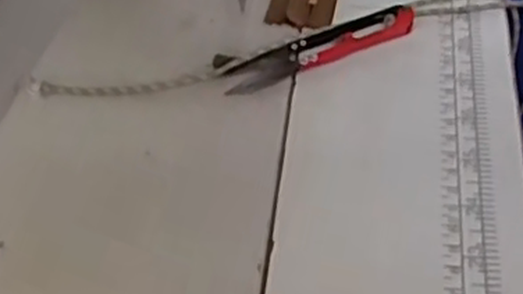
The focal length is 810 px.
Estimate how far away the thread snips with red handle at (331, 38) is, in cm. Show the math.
Opposite edges: (227, 90), (413, 20)
Real size ~ 10.6 cm
Size in the image = sqrt((413 - 227)**2 + (90 - 20)**2) = 199 px
Depth = focal length * real size / size in the image = 810 * 10.6 / 199 = 43.1 cm
